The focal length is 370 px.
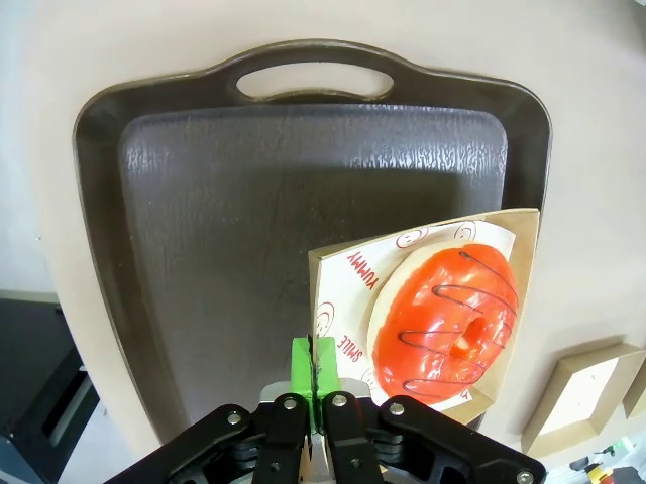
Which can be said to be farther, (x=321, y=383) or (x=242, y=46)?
(x=242, y=46)

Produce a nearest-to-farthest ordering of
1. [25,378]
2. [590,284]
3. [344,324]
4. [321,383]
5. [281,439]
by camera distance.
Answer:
[281,439]
[321,383]
[344,324]
[590,284]
[25,378]

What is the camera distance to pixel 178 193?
21.4cm

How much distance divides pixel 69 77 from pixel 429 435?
0.889 feet

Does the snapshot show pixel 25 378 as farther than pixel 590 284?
Yes

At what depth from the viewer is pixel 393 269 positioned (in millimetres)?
166

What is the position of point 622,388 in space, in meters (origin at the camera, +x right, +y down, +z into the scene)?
(0.354, 0.168, 0.301)

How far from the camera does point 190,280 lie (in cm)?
23.7

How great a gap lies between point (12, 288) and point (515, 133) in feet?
5.503

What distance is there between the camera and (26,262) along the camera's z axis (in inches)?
42.74

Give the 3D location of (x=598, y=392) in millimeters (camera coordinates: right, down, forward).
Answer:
(337, 179, 329)

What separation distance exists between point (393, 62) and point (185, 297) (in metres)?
0.200

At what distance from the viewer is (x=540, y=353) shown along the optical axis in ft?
0.947

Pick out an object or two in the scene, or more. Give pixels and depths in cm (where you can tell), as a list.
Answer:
- box wall (314, 291)
- red donut (445, 317): 16.1 cm

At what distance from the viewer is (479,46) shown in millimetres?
189

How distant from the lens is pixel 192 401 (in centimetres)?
28.3

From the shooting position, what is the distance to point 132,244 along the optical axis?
225 mm

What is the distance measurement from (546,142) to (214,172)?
0.665ft
